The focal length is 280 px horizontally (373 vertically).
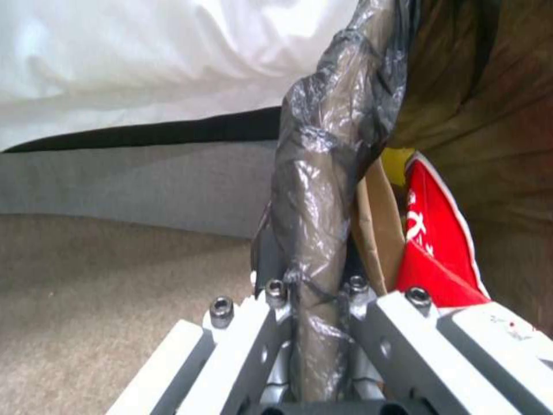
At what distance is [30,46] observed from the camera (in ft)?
0.747

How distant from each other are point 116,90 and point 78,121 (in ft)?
0.189

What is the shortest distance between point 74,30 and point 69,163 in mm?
265

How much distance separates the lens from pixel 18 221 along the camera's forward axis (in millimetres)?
466

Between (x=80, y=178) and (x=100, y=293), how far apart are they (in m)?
0.142

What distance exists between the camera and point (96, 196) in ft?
1.555

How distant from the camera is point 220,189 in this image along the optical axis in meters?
0.477

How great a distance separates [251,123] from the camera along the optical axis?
396 mm

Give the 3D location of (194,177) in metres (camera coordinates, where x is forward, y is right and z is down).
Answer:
(0.458, -0.131, -0.036)

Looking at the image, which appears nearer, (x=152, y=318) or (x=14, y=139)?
(x=14, y=139)

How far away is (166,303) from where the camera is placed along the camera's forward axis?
46.5 cm

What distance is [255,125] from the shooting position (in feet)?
1.317

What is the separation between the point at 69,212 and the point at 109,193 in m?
0.087

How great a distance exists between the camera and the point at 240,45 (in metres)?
0.271

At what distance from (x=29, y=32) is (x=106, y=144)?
0.601 ft

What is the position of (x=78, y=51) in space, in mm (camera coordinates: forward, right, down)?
(238, -167, -99)

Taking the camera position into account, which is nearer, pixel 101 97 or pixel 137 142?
pixel 101 97

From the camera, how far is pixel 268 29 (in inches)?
10.55

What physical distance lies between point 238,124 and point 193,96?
0.093 metres

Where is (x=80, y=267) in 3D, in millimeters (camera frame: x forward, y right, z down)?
(456, -316, 74)

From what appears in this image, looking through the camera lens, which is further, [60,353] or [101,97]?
[60,353]
